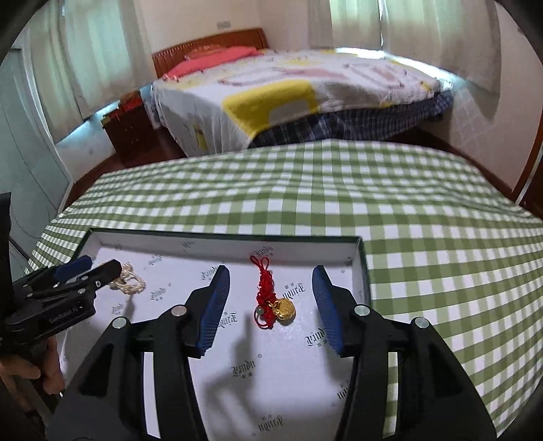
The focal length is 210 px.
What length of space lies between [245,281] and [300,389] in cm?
10.1

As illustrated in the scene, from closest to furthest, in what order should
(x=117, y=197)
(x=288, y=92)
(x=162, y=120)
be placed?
(x=117, y=197) < (x=288, y=92) < (x=162, y=120)

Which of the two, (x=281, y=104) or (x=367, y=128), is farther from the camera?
(x=367, y=128)

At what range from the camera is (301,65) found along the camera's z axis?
0.627 metres

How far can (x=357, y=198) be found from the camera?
0.213m

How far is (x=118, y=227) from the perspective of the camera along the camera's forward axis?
254 mm

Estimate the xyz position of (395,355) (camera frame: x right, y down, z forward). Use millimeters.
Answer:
(93, 102, 111)

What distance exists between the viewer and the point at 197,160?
361 millimetres

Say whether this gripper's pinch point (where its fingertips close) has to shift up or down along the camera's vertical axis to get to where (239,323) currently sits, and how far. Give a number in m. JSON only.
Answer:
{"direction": "down", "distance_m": 0.046}

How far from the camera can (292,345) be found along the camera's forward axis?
132 millimetres

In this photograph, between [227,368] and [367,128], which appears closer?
[227,368]

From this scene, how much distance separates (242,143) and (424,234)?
1.077 feet

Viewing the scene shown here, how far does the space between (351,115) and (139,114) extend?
188.6 cm

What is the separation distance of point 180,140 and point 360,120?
91.1 cm

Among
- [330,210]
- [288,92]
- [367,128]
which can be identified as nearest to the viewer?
[330,210]

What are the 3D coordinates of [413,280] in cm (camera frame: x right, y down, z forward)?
(12.6, 5.4, 14.8)

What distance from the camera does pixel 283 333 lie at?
140 mm

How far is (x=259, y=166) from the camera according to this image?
314 mm

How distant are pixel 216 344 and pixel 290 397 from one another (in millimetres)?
70

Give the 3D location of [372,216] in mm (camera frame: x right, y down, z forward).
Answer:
(101, -2, 192)

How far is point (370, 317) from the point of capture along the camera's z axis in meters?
0.071

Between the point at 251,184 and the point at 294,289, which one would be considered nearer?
the point at 294,289

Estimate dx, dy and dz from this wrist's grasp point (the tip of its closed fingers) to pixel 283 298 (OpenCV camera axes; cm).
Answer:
(0.8, 2.4, 2.4)

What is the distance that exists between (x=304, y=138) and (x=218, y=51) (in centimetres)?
183.5

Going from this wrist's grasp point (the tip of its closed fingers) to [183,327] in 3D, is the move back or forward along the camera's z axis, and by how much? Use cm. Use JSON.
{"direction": "back", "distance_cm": 6.0}

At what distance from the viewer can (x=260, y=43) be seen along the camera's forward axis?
189.3 centimetres

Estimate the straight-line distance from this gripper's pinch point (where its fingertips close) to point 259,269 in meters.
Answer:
0.051
